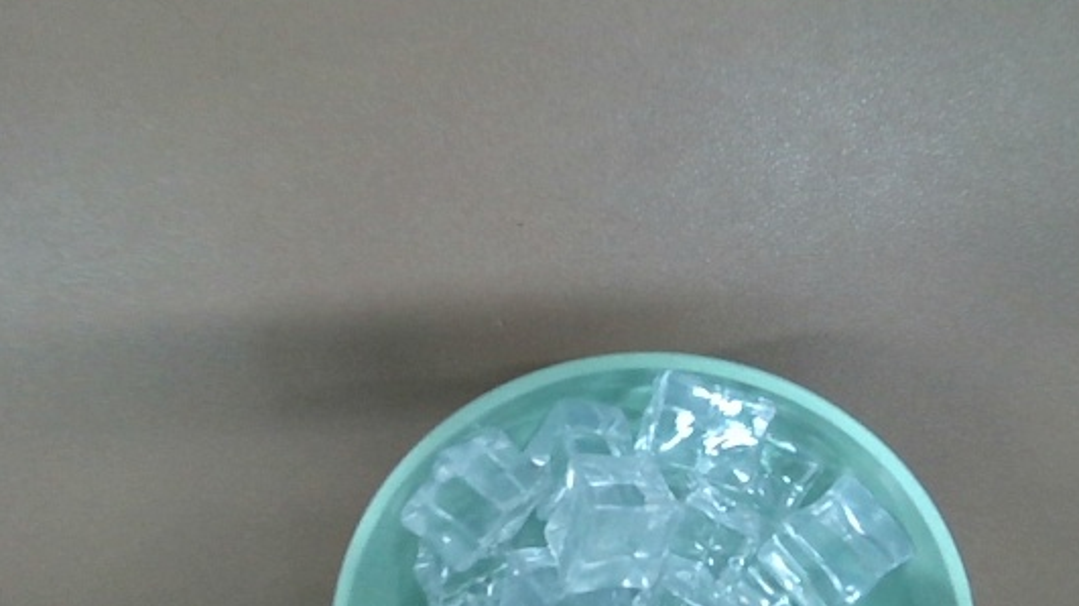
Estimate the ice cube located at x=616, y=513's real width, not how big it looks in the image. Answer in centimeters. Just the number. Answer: 2.7
